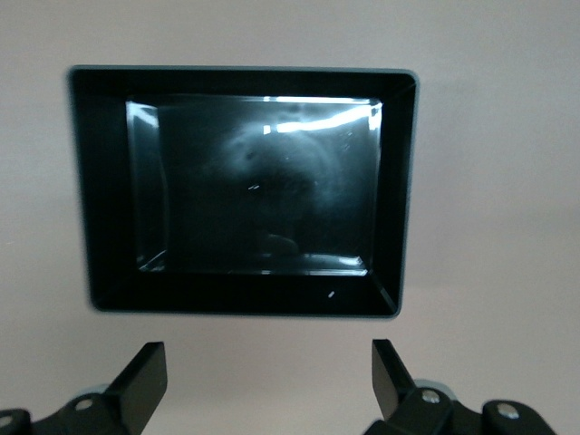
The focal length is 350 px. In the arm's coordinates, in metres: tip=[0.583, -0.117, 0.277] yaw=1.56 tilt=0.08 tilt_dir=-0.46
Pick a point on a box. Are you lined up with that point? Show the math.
Box: pixel (110, 190)
Spot straight below the gripper: (288, 224)
Error right in the image ≈ -0.202 m
Error up in the image ≈ 0.049 m
Image right, in the arm's axes = (cos(yaw), sin(yaw)) = (cos(1.56), sin(1.56)) = (0.011, 1.000)
Image up, in the arm's axes = (-sin(yaw), cos(yaw)) = (-1.000, 0.011)
Move = error right × image right + error up × image up = -0.202 × (0.011, 1.000) + 0.049 × (-1.000, 0.011) = (-0.051, -0.201) m
Target = tip + move = (0.583, -0.117) + (-0.051, -0.201) = (0.532, -0.318) m
Distance to move = √((-0.051)² + (-0.201)²) = 0.207 m
Lined up (within 0.02 m)? 0.207 ≥ 0.02, so no
